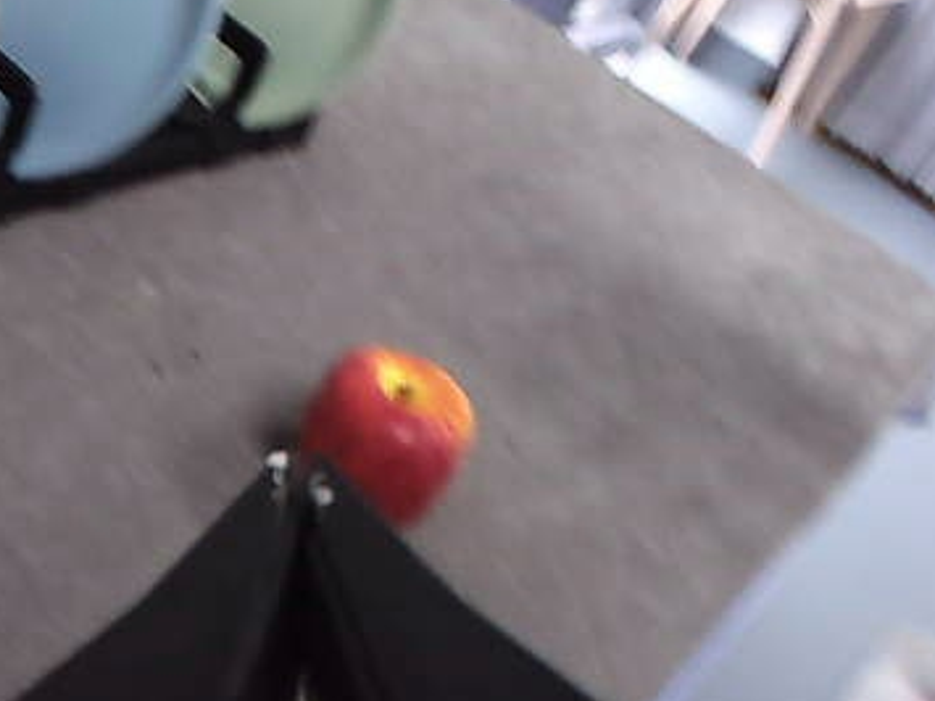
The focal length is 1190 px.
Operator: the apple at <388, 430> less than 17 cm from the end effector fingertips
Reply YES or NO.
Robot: NO
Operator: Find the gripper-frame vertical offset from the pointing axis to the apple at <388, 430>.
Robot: down by 16.3 cm
